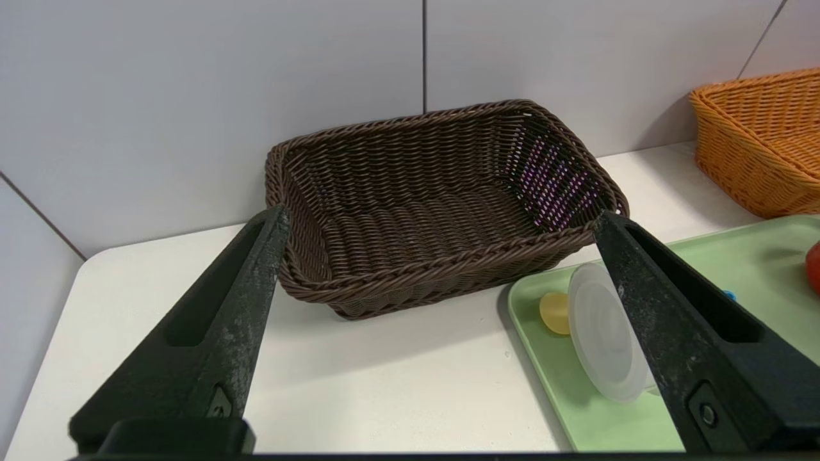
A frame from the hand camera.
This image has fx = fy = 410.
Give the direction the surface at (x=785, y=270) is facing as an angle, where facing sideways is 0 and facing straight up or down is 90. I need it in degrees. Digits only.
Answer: 89
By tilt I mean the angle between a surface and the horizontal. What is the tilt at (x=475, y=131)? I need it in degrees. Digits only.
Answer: 84
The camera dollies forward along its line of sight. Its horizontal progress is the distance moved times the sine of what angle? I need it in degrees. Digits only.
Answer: 44
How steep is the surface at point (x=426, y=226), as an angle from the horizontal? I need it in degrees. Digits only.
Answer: 2
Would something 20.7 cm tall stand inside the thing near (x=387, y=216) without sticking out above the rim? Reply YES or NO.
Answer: NO
